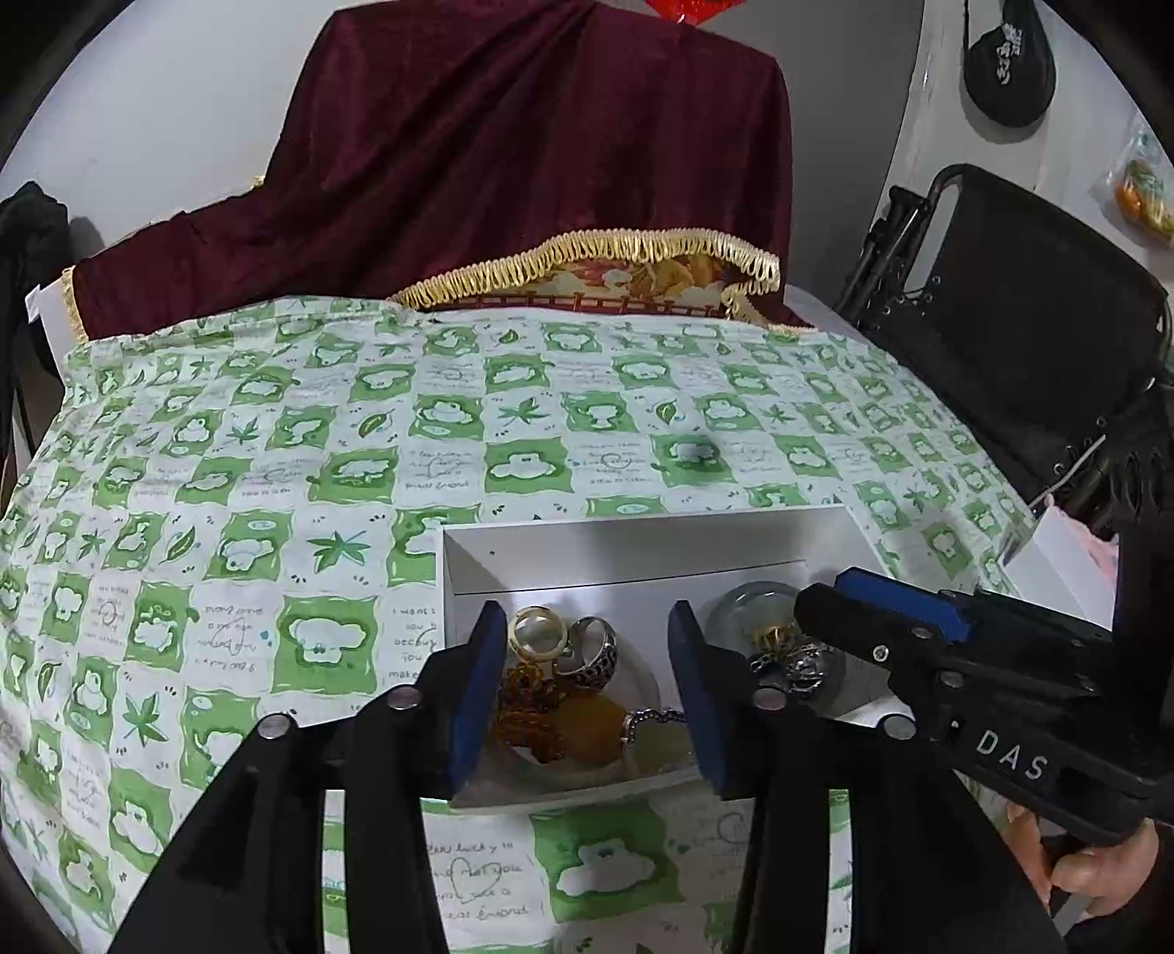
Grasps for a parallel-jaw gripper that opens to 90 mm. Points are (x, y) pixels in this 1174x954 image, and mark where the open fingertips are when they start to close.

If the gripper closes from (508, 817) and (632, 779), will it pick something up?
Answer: No

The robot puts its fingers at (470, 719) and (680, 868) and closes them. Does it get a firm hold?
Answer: No

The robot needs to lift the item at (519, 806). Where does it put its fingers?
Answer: [[566, 765], [580, 840]]

